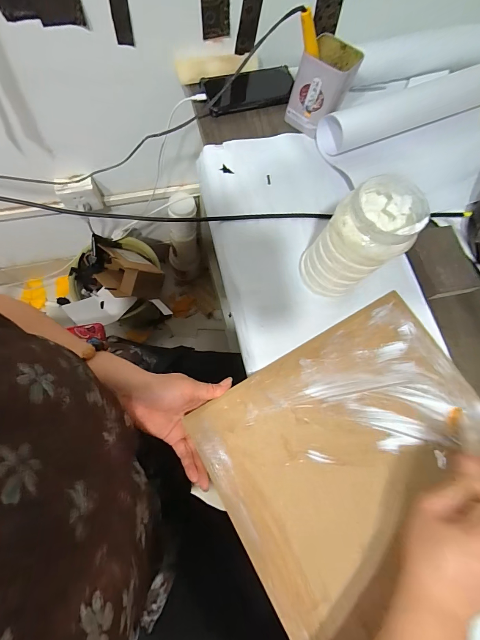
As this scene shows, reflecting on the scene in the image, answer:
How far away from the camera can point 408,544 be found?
30.8cm

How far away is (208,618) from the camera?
0.46 m

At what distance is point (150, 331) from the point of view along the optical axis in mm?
1121

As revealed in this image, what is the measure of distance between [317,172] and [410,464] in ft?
1.38

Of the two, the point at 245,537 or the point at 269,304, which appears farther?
the point at 269,304

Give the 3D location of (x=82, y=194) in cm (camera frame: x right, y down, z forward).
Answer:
(-38.5, -30.9, 69.9)

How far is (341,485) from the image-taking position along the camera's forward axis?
1.247 ft

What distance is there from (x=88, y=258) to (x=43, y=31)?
22.18 inches

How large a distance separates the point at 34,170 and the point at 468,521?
2.791 ft

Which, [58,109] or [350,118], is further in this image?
[58,109]

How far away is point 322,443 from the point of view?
0.39 meters

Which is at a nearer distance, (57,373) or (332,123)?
(57,373)

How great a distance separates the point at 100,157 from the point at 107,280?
35.5 cm

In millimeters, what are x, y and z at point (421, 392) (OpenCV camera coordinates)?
(220, 84, 419)

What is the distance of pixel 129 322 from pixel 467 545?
39.68 inches

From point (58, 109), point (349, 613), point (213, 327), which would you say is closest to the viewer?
point (349, 613)

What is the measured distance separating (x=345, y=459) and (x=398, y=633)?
0.14 meters

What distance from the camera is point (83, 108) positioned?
50.5 centimetres

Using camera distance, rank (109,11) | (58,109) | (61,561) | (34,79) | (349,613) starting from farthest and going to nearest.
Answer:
(58,109), (34,79), (109,11), (349,613), (61,561)

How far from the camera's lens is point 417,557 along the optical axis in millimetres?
298

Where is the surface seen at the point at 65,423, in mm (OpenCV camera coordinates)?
(-136, 78, 241)

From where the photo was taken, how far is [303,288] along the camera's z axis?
444mm

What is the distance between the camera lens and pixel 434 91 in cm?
49.8
